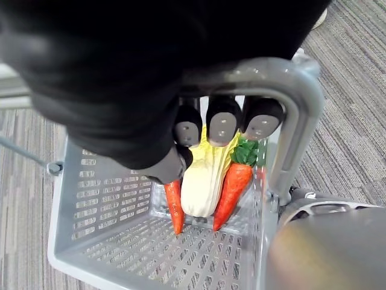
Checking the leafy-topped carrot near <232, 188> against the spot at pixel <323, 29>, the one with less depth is the leafy-topped carrot near <232, 188>.
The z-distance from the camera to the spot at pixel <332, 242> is 5 in.
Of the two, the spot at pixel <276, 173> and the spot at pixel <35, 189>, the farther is the spot at pixel <35, 189>.
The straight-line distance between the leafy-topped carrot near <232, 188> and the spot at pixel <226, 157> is 2 in.
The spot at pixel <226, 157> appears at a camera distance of 14 in.
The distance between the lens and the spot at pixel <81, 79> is 2 in.
